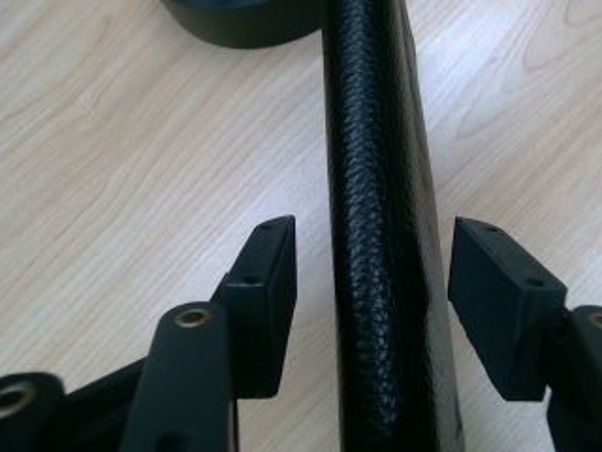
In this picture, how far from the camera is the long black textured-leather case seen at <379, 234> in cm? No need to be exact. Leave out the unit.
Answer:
8
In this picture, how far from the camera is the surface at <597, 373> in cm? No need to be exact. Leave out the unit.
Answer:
5
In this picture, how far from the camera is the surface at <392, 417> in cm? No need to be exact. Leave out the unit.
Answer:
7
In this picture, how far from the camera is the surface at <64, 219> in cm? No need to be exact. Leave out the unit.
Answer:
24
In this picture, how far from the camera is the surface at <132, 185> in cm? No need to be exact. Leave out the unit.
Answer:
23
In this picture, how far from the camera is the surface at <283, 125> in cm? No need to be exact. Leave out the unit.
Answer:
21
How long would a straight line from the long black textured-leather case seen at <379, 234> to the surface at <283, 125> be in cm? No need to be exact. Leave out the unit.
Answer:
14
